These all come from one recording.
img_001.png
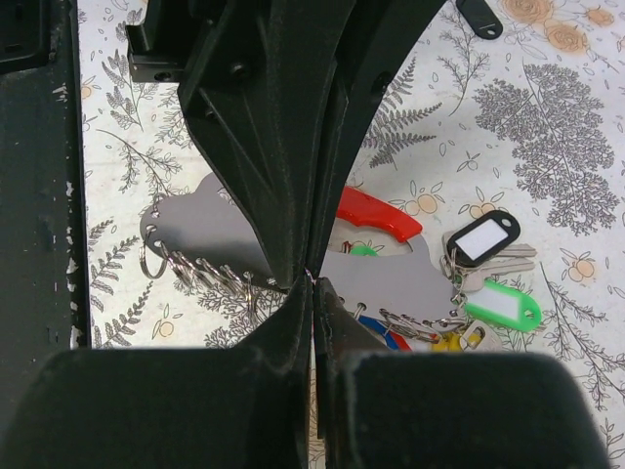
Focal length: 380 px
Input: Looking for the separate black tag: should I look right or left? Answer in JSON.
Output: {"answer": "right"}
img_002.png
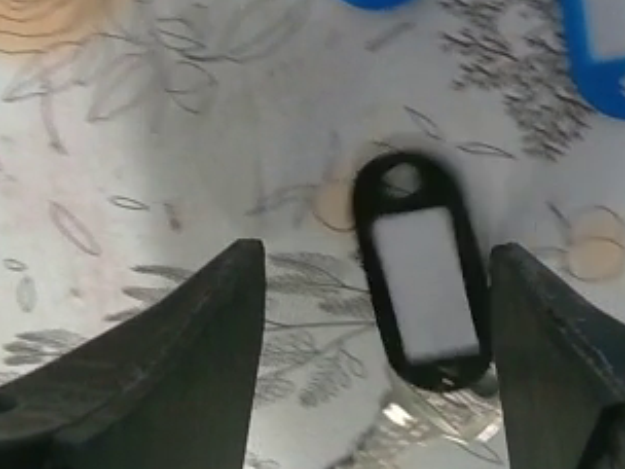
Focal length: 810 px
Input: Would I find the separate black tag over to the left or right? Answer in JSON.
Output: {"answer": "right"}
